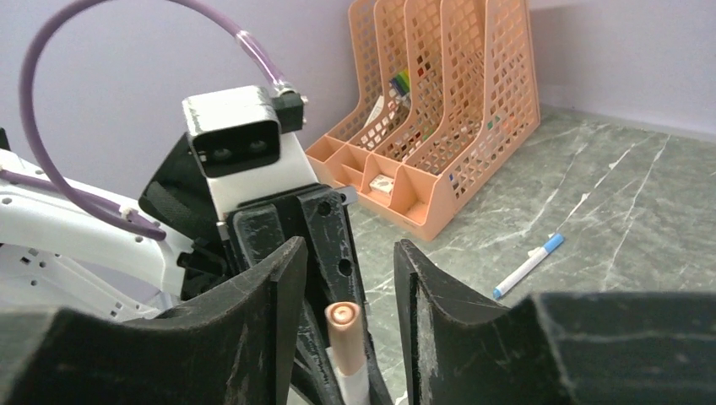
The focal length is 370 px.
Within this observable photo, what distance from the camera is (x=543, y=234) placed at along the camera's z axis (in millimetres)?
510

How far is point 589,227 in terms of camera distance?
490 mm

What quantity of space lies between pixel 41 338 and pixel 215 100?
160 millimetres

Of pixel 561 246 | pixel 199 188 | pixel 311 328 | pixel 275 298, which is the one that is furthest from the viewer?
pixel 561 246

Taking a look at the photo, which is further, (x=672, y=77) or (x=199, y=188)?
(x=672, y=77)

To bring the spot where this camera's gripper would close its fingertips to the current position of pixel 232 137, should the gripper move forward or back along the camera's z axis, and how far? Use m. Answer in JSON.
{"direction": "forward", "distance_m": 0.025}

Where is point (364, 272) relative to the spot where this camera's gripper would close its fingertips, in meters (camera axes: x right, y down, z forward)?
(0.005, 0.096, 0.442)

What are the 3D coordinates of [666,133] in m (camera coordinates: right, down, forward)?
(0.455, -0.101, 0.546)

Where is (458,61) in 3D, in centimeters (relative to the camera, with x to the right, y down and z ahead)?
(15.7, -23.3, 60.7)

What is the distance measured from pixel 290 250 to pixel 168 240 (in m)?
0.218

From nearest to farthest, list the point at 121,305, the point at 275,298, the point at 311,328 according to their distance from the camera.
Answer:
the point at 275,298 < the point at 311,328 < the point at 121,305

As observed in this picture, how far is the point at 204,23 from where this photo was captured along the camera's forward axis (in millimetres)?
632

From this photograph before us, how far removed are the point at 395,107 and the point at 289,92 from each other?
0.594 m

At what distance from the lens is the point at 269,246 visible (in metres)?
0.185

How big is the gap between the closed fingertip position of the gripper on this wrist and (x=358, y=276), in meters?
0.058

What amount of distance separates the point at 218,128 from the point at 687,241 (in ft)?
1.725

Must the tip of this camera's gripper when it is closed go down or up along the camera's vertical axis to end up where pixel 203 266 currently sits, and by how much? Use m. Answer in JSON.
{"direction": "down", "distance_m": 0.034}

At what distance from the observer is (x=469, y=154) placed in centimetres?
57.7

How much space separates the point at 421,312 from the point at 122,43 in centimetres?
69.8

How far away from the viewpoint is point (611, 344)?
0.031m

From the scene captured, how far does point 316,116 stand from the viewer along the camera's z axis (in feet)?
2.697

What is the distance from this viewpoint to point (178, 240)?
29.6 cm

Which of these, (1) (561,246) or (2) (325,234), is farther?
(1) (561,246)

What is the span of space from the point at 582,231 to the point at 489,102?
23.1cm

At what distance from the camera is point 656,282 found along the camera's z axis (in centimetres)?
41.2

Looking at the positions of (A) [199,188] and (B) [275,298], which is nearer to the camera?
(B) [275,298]

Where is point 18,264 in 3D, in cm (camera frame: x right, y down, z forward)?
(-32.4, 6.0, 34.0)
